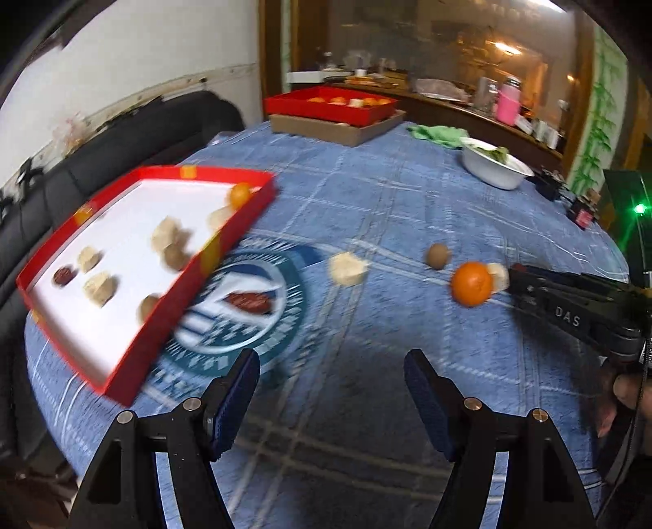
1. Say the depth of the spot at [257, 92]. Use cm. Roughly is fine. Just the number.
121
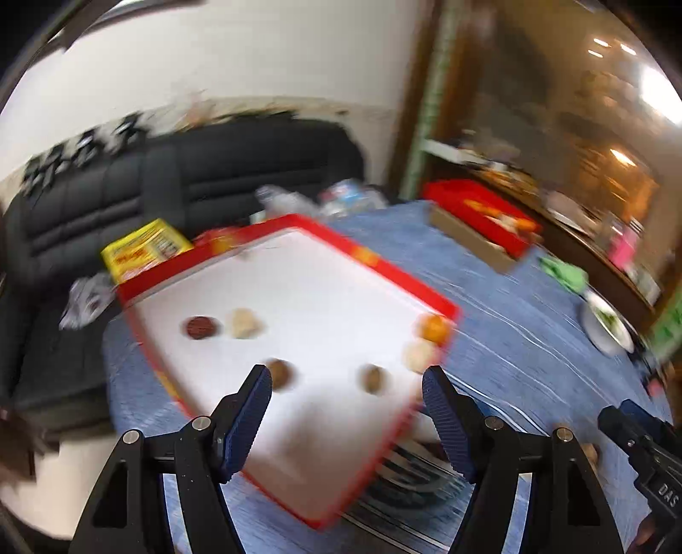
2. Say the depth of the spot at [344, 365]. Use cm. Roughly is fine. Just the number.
22
